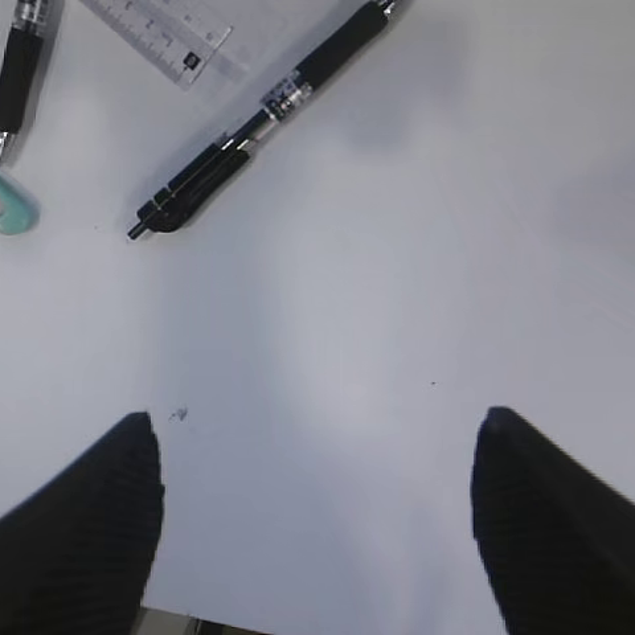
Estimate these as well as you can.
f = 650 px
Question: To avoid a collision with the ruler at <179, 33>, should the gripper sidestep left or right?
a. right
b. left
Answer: a. right

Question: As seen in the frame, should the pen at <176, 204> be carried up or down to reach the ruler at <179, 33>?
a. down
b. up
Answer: b. up

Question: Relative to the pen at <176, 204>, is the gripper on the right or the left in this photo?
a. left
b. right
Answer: b. right

